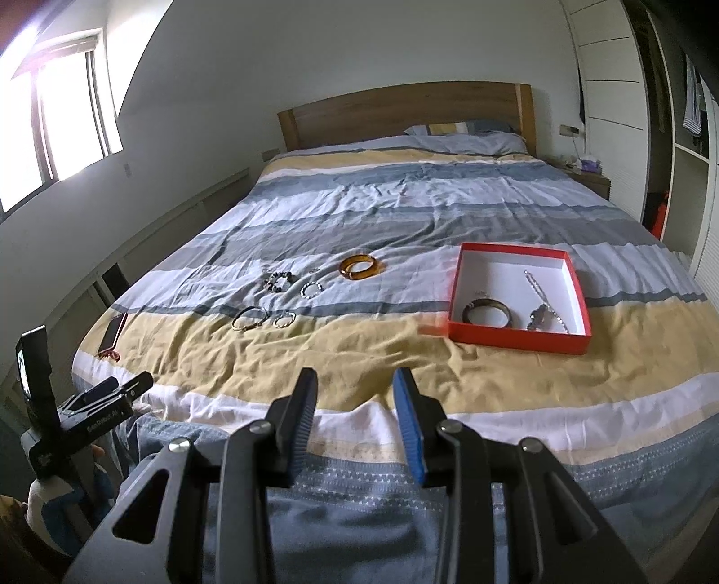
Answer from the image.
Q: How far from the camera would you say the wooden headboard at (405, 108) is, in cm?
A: roughly 151.7 cm
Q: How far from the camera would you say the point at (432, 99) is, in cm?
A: roughly 143.3 cm
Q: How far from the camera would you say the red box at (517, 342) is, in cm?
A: roughly 30.8 cm
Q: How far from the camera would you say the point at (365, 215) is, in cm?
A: roughly 75.6 cm
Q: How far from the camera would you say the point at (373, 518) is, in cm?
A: roughly 19.3 cm
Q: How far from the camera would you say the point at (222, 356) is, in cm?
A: roughly 40.6 cm
